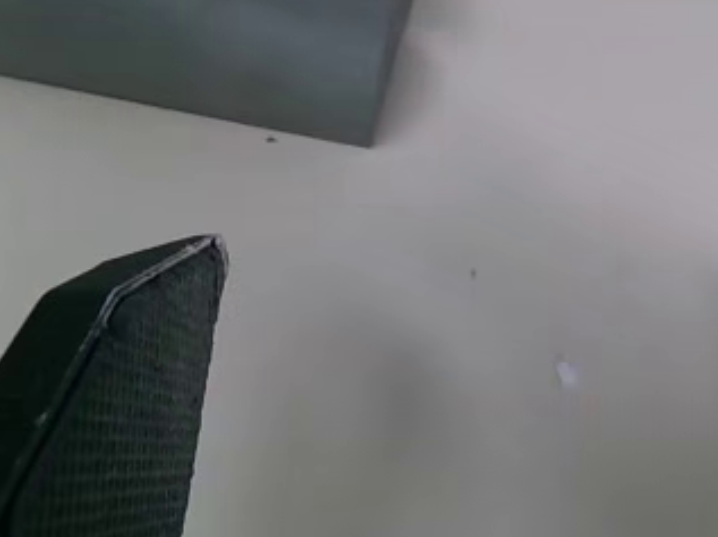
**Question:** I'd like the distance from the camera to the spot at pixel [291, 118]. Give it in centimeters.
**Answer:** 19.9 cm

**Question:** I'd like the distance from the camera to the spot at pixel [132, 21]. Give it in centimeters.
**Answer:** 19.1 cm

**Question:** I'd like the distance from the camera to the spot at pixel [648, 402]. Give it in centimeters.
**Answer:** 16.0 cm

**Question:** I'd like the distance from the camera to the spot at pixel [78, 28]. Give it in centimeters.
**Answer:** 19.5 cm

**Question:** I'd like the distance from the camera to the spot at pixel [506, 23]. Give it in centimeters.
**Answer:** 22.6 cm

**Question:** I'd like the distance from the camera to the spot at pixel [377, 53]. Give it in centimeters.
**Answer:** 18.4 cm

